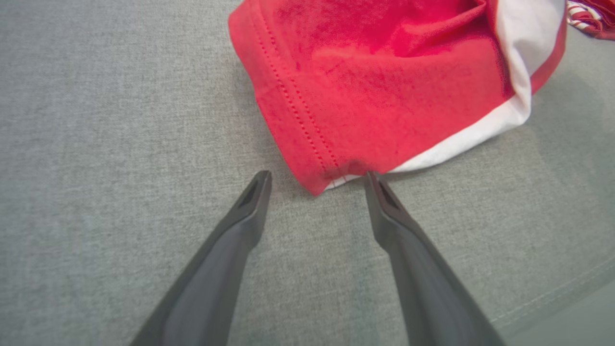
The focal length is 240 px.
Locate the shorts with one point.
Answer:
(384,86)

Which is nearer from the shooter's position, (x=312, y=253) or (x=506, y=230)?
(x=312, y=253)

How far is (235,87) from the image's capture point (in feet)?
0.42

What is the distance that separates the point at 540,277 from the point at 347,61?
0.16m

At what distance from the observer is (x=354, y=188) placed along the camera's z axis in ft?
0.38

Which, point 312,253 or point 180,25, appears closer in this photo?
point 312,253

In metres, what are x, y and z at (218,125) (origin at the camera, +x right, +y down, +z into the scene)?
(-0.044, -0.020, 0.117)

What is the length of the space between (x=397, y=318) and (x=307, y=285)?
0.04 m

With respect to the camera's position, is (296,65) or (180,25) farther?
(180,25)

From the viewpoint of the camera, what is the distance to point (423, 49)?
0.431 feet

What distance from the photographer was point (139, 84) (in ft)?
0.39

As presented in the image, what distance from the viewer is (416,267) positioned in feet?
0.20

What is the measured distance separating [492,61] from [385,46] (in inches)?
2.36

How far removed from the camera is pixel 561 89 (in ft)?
0.61

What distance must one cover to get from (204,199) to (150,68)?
0.271 feet

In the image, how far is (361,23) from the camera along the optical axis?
0.394 feet

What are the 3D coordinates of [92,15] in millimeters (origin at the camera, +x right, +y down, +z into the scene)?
(-136, -96, 141)

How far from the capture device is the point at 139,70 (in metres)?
0.12
